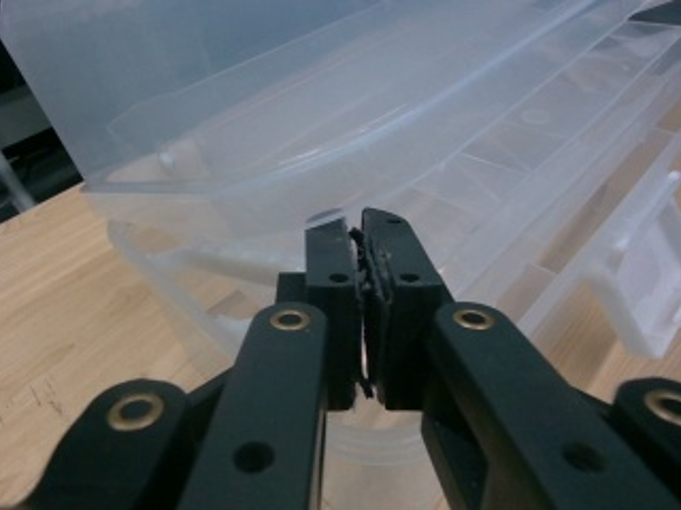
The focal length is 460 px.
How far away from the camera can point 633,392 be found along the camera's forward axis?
2.44 inches

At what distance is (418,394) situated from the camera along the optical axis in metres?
0.091

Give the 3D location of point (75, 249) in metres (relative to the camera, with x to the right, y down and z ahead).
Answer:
(-0.212, -0.004, 0.359)

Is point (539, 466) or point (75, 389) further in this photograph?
point (75, 389)

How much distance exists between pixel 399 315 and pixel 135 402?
0.046 metres

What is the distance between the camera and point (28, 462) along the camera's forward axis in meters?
0.234

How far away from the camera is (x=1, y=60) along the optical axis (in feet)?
4.868

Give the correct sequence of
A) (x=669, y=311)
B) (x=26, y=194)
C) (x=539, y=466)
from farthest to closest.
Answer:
(x=26, y=194) → (x=669, y=311) → (x=539, y=466)

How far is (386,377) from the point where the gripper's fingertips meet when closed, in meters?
0.031

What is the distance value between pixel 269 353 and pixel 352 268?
0.096 ft

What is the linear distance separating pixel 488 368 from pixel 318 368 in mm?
24

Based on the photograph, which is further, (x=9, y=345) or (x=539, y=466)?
(x=9, y=345)

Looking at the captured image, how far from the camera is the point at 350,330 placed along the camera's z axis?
87 mm

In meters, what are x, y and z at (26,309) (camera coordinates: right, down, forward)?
(-0.222, 0.038, 0.314)

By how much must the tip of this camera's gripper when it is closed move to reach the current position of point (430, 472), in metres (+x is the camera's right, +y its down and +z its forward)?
(0.038, 0.101, 0.107)

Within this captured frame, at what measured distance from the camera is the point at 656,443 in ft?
0.180

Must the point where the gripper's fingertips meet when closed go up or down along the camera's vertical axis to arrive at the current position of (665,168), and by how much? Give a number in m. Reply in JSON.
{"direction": "up", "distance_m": 0.041}

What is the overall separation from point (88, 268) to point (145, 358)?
10.9 centimetres

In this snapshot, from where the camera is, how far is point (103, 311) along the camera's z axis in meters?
0.309

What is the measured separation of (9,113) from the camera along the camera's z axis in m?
1.355

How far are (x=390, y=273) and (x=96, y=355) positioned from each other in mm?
259

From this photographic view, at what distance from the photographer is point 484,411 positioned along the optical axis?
2.35 inches

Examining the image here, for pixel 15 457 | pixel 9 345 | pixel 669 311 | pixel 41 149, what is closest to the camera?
pixel 669 311

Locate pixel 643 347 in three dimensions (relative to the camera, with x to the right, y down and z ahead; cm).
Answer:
(12.7, 3.9, 19.9)

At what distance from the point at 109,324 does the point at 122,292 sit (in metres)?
0.029

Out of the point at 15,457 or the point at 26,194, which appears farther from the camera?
the point at 26,194

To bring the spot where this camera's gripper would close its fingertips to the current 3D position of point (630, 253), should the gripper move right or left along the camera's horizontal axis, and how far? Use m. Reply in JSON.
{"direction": "right", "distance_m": 0.118}
